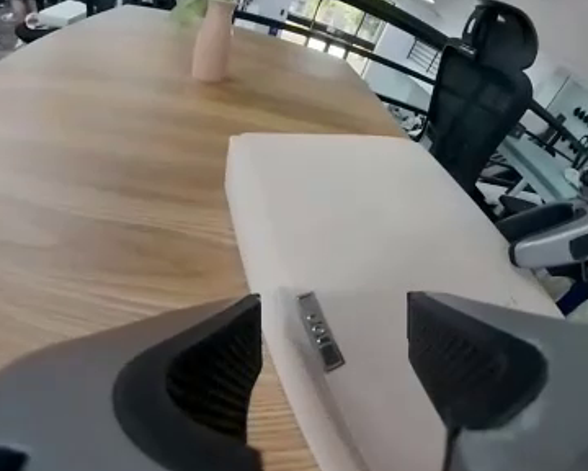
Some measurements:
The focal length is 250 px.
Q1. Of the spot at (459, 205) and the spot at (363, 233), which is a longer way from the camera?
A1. The spot at (459, 205).

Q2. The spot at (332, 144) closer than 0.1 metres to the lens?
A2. No.

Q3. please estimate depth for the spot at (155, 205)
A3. 0.200 metres.

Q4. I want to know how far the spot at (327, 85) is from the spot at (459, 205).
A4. 0.461 metres.

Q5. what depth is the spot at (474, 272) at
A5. 0.135 metres.

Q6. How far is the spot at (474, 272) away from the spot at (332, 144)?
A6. 0.157 metres.

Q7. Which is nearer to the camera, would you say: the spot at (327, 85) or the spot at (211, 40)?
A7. The spot at (211, 40).

